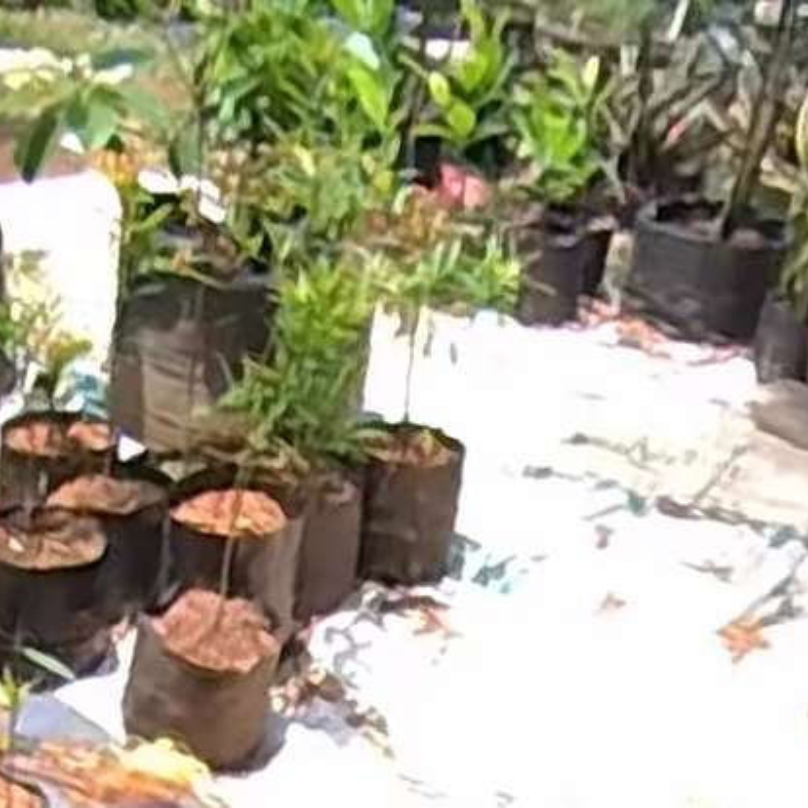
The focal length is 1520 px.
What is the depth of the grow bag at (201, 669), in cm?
167.9
